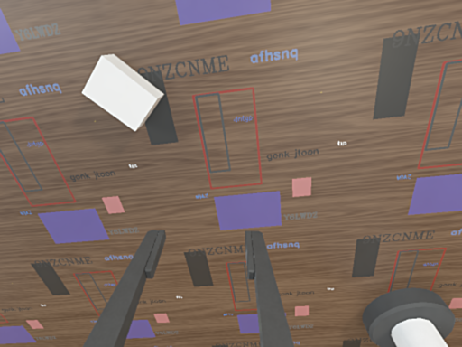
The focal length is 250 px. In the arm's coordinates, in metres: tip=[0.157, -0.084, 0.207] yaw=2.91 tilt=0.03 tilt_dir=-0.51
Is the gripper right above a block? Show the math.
Block: pixel (122, 91)
Going straight down, the gripper lands at: (222, 141)
Error right in the image ≈ -0.066 m
Error up in the image ≈ 0.041 m
Image right, in the arm's axes = (cos(yaw), sin(yaw)) = (cos(2.91), sin(2.91)) = (-0.973, 0.230)
Image up, in the arm's axes = (-sin(yaw), cos(yaw)) = (-0.230, -0.973)
Move = error right × image right + error up × image up = -0.066 × (-0.973, 0.230) + 0.041 × (-0.230, -0.973) = (0.055, -0.055) m
New position = tip + move = (0.157, -0.084) + (0.055, -0.055) = (0.212, -0.139) m
Distance to move = √(0.055² + (-0.055)²) = 0.078 m
Lined up (within 0.02 m)? 0.078 ≥ 0.02, so no
